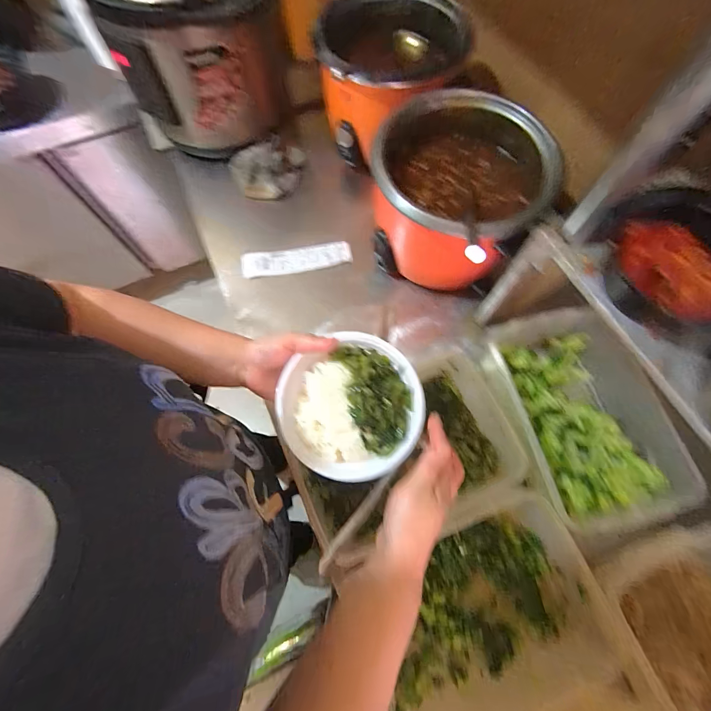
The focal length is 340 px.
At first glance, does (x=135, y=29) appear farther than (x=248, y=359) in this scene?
Yes

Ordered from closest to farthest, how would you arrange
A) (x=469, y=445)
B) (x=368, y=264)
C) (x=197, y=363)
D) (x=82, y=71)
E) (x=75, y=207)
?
(x=197, y=363)
(x=469, y=445)
(x=368, y=264)
(x=82, y=71)
(x=75, y=207)

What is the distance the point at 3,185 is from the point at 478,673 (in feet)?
4.94

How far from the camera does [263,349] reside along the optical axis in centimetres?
40.1

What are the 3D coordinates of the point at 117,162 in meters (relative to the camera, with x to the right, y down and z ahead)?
(-0.647, -0.523, 0.925)

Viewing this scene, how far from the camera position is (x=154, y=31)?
1.822ft

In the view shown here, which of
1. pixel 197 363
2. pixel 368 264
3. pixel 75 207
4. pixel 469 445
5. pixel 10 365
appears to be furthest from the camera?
pixel 75 207

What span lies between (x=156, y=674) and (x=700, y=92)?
1.751 feet

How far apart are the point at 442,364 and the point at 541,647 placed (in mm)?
411

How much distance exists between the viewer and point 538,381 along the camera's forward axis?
23.56 inches

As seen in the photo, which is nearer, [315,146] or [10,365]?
[10,365]

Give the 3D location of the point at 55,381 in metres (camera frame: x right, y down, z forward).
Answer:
(-0.184, 0.016, 0.209)

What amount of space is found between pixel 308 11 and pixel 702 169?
820 mm

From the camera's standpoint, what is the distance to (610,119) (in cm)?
54.8

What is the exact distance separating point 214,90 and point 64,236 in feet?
2.71

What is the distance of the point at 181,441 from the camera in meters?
0.26

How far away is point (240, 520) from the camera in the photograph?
27.5cm

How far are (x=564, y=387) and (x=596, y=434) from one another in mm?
88

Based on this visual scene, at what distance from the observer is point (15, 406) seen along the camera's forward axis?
18.8cm

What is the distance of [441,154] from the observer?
0.59m

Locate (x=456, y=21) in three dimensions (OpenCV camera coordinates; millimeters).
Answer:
(188, -624, 636)

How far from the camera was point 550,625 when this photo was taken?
0.46m

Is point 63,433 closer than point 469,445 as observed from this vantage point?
Yes
